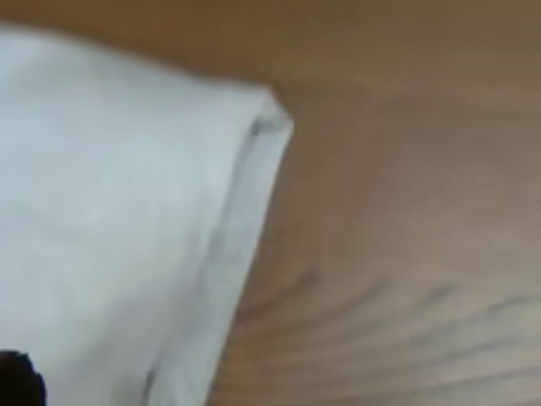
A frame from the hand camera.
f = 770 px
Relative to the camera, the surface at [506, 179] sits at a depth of thirty-five centimetres.
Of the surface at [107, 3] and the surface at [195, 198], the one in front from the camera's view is the surface at [195, 198].
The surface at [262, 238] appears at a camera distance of thirty-six centimetres.
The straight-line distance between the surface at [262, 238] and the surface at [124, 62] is ten centimetres.
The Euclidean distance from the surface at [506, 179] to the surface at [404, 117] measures six centimetres.
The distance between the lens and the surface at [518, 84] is thirty-six centimetres.
